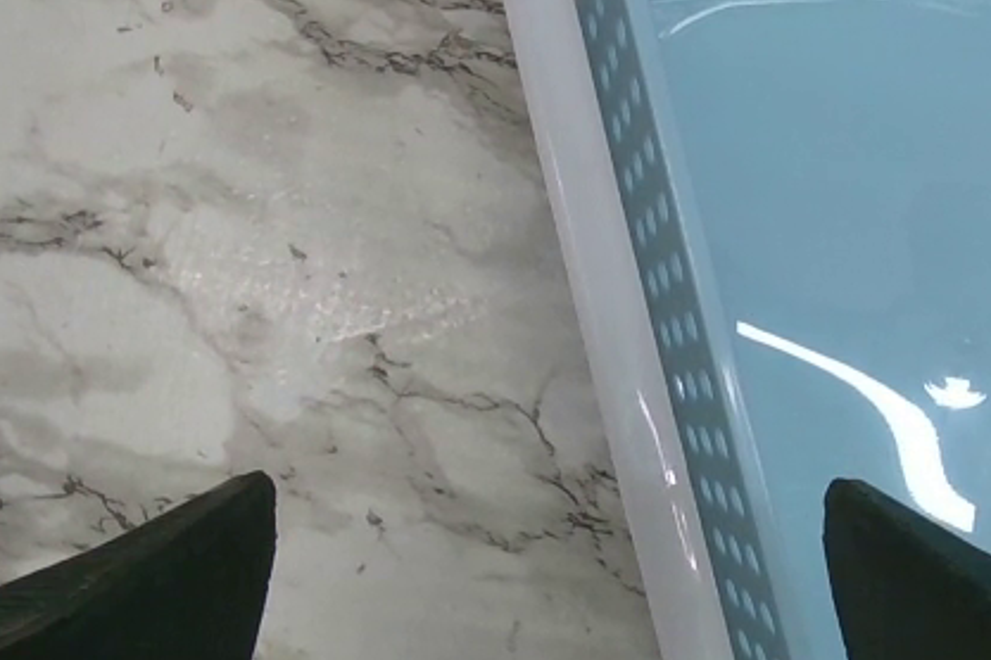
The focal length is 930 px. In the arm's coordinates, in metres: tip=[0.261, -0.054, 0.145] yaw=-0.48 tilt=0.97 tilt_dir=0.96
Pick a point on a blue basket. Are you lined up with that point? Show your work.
Blue basket: at (970, 96)
Where the gripper would land if lowered straight down: (480, 479)
Offset right in the image: about 0.159 m
Offset up in the image: about 0.127 m
Image right, in the arm's axes = (cos(yaw), sin(yaw)) = (cos(-0.48), sin(-0.48)) = (0.887, -0.462)
Image up, in the arm's axes = (-sin(yaw), cos(yaw)) = (0.462, 0.887)
Move = offset right * image right + offset up * image up = 0.159 * (0.887, -0.462) + 0.127 * (0.462, 0.887) = (0.200, 0.039) m
New position = tip + move = (0.261, -0.054) + (0.200, 0.039) = (0.461, -0.015) m
Length of the move = sqrt(0.200^2 + 0.039^2) = 0.204 m
Lined up (within 0.02 m)? 0.204 >= 0.02, so no
